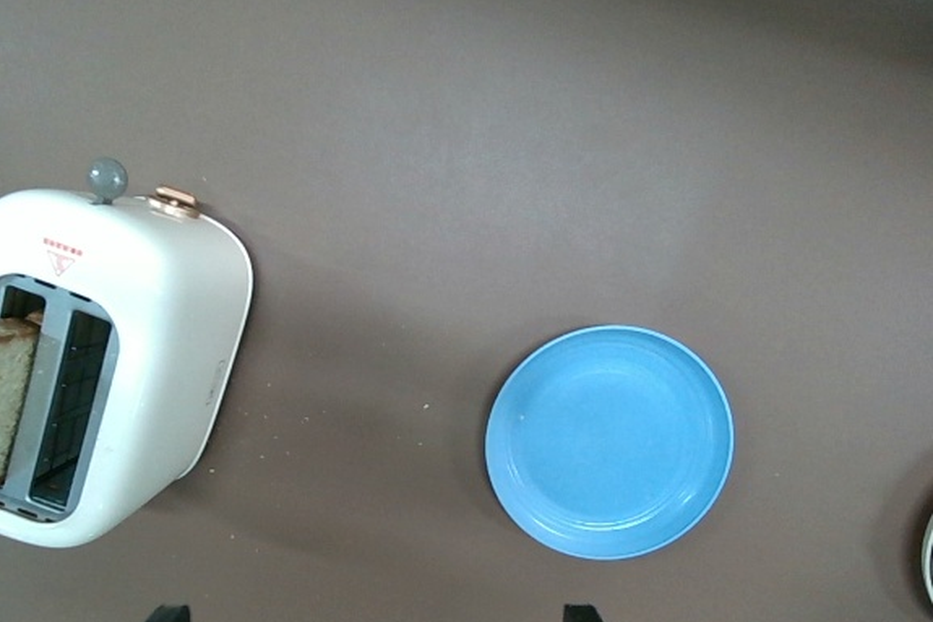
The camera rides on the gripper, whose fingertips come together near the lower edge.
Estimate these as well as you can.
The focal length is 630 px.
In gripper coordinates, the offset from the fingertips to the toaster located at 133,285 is 6.1 inches left, 3.9 inches up and 8.2 inches forward.
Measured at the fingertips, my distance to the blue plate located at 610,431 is 15.9 inches.
